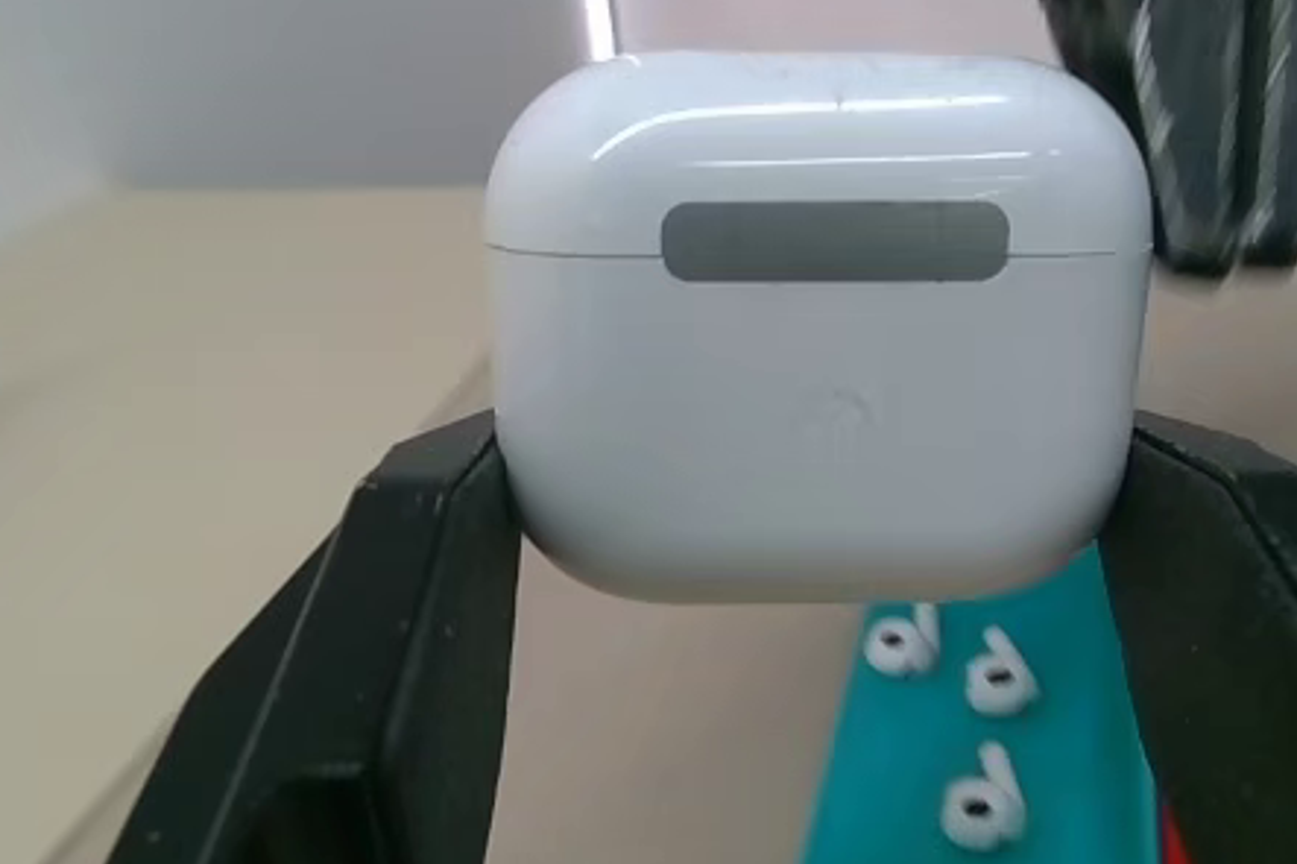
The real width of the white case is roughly 5 centimeters.
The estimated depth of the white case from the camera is 8 centimeters.
